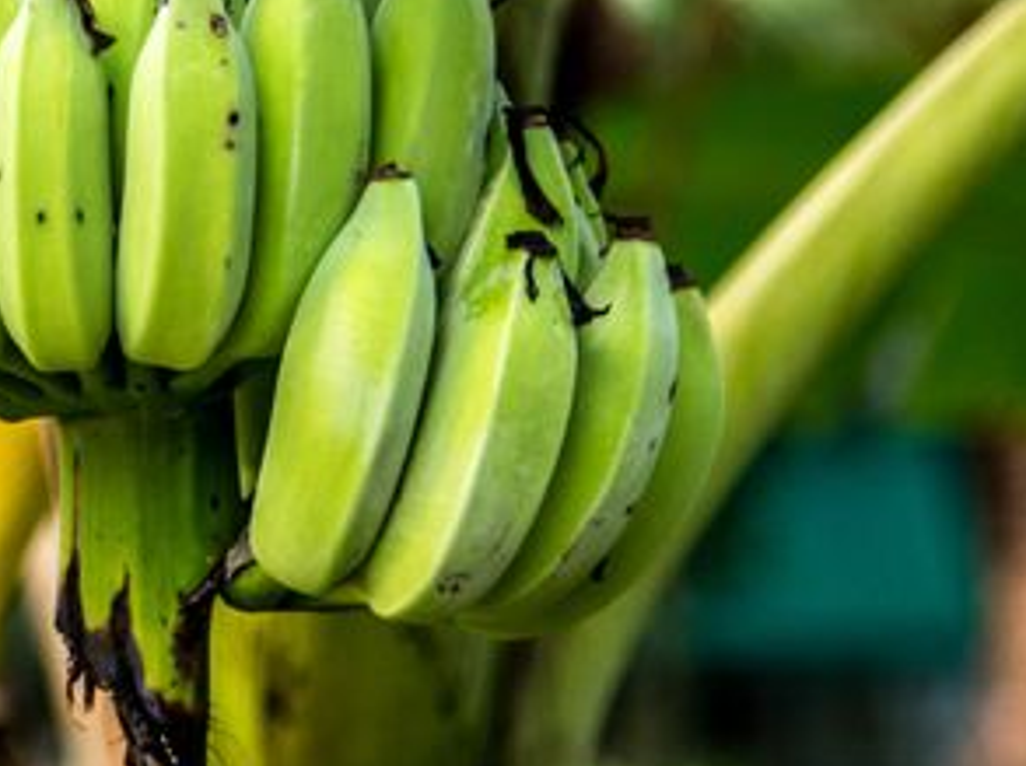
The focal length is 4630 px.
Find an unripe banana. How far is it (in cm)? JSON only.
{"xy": [481, 417], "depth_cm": 129.7}
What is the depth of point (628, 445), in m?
1.315
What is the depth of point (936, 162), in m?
1.558
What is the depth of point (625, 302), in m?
1.323
